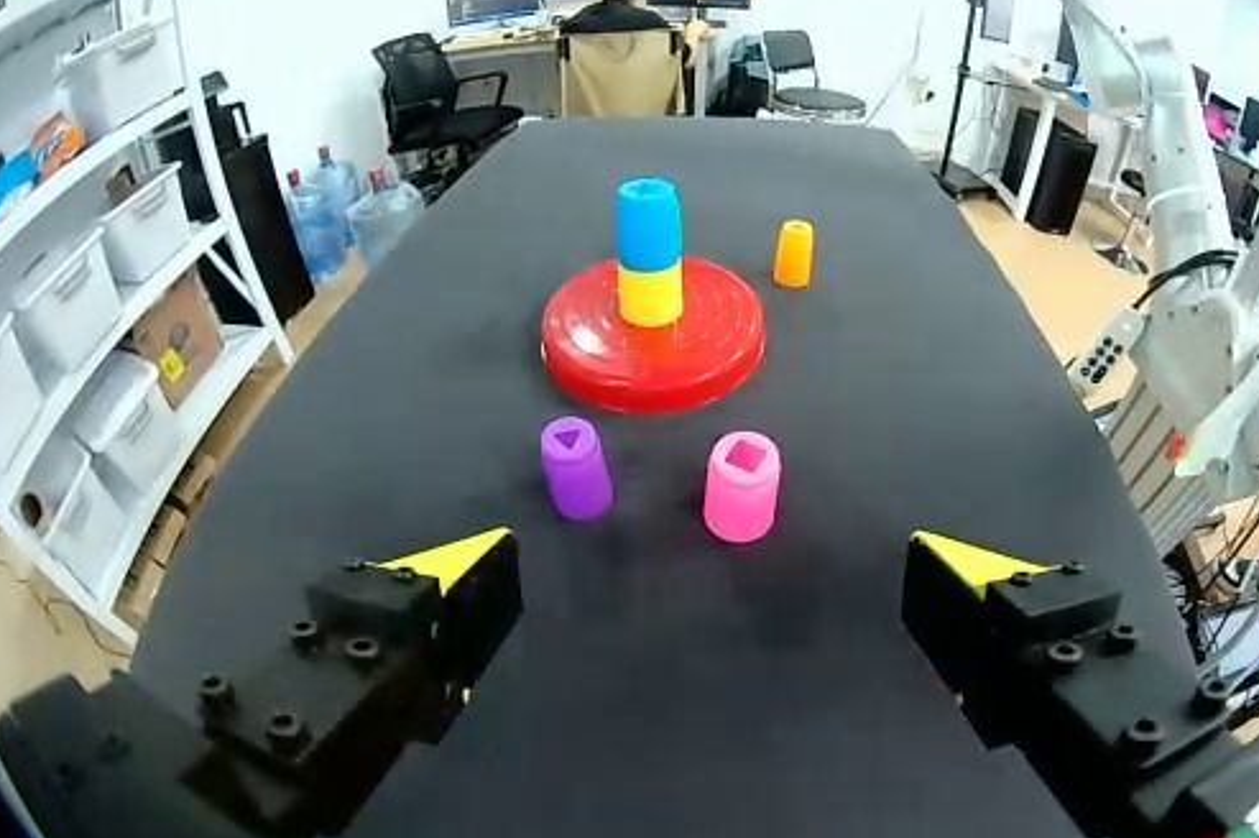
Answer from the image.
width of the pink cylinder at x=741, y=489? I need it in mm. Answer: The width of the pink cylinder at x=741, y=489 is 38mm.
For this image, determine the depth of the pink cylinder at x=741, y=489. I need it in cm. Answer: The pink cylinder at x=741, y=489 lies at roughly 25.8cm from the camera.
